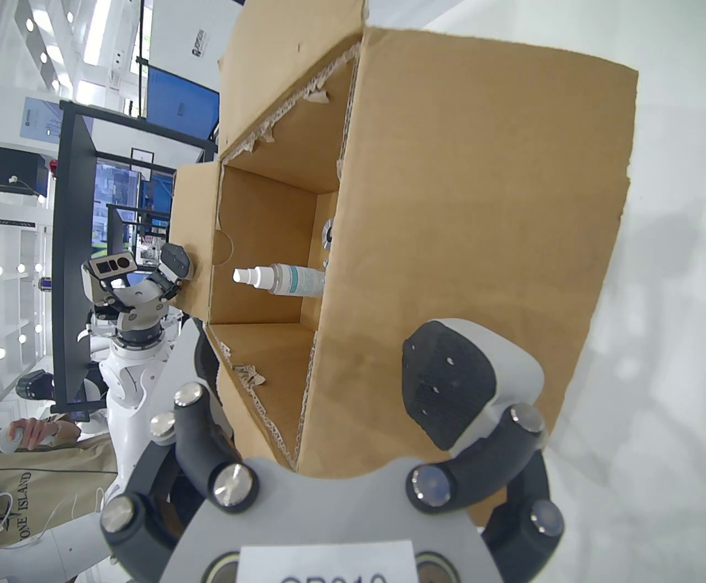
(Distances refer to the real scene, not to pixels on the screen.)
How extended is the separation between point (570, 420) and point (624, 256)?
0.111 metres

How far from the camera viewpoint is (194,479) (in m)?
0.063

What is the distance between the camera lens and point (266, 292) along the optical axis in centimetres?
42.7

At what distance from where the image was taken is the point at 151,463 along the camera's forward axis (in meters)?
0.072

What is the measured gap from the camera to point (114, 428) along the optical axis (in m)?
0.422

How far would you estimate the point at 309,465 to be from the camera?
0.145 metres

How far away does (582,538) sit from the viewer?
15.6cm

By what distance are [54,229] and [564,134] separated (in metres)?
0.936

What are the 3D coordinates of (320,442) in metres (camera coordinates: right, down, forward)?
(-0.012, 0.080, 0.142)

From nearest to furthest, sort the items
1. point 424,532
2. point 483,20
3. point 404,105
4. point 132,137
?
point 424,532
point 404,105
point 483,20
point 132,137

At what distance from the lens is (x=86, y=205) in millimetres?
774

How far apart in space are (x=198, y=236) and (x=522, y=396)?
42.3cm

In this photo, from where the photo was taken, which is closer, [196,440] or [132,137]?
[196,440]

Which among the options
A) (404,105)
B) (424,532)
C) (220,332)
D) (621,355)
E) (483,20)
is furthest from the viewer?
(220,332)

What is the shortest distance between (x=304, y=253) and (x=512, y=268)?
367 mm

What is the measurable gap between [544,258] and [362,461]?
13.7 cm

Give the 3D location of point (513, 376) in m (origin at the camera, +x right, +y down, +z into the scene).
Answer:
(0.048, 0.023, 0.073)

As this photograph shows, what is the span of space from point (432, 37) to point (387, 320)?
5.09 inches

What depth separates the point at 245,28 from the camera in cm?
22.4

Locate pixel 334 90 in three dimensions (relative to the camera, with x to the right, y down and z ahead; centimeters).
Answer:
(-0.5, -11.7, 14.6)

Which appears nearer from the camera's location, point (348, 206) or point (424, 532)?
point (424, 532)

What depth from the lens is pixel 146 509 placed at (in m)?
0.062

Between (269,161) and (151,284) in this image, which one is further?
(151,284)
